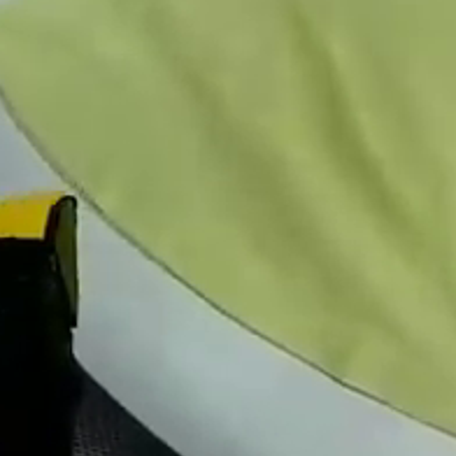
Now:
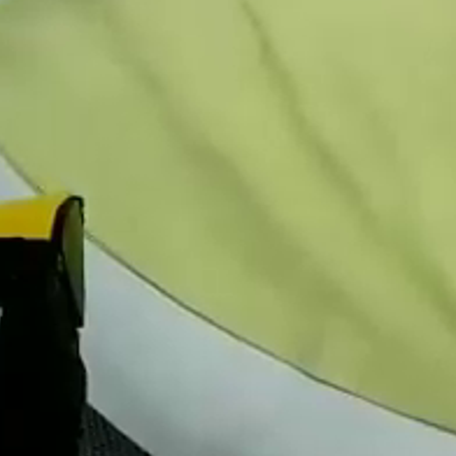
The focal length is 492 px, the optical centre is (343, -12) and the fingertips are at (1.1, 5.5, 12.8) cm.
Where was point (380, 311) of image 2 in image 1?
[405, 318]
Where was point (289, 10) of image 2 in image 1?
[334, 13]
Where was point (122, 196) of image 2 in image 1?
[149, 185]
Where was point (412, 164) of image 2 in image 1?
[448, 178]
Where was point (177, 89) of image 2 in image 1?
[215, 83]
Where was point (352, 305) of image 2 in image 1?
[377, 310]
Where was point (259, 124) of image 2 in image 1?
[297, 125]
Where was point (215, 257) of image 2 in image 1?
[243, 254]
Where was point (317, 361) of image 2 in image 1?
[340, 365]
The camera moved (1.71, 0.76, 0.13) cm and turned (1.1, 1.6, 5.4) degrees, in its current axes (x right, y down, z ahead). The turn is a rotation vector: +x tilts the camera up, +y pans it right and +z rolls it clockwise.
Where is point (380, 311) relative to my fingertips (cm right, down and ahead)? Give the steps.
Same point in image 1: (405, 318)
Lens distortion: too large to triangulate
Estimated depth ≈ 14.8 cm
Right of the camera ≈ 1.3 cm
Down from the camera ≈ 11.6 cm
Offset = (right, down, depth) - fingertips = (1.3, 11.6, 14.8) - (1.1, 5.5, 12.8) = (0.2, 6.1, 2.0) cm
Would the fingertips close on that exact spot? no
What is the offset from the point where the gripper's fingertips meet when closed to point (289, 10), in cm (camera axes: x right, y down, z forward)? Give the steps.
Same point in image 1: (334, 13)
Lens distortion: small
With the camera's turn undone = (334, 13) rotated by (-1.1, -1.6, -5.4) degrees = (323, 24)
Shift in x = 323 - 289 = 34 px
Pixels from centre = 323 - 343 = -20 px
Depth = (focal length · move right - pixels from centre · move ahead) / shift = (492 · 1.71 - (-20) · 0.13) / 34 = (841.32 - (-2.6)) / 34 = 843.92 / 34 = 24.8 cm
Right of the camera = (x - centre x) · depth / focal length = (289 - 343) · 24.8 / 492 = -2.7 cm
Down from the camera = (y - centre y) · depth / focal length = (10 - (-12)) · 24.8 / 492 = 1.1 cm
Offset = (right, down, depth) - fingertips = (-2.7, 1.1, 24.8) - (1.1, 5.5, 12.8) = (-3.8, -4.4, 12.0) cm
Would the fingertips close on that exact spot? no
